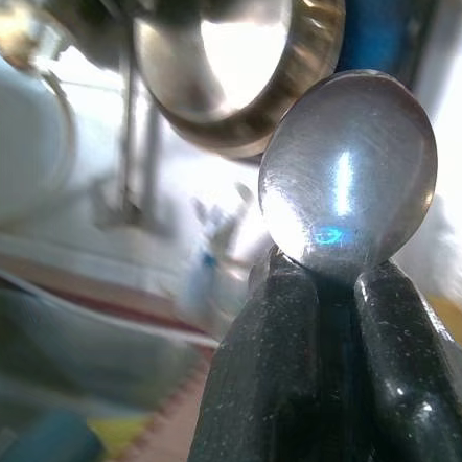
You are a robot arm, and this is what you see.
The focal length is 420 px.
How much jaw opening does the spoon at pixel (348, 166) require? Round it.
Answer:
From the image, the width of the spoon at pixel (348, 166) is estimated at 4cm.
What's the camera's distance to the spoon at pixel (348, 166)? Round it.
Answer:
The spoon at pixel (348, 166) sits 8cm from the camera.
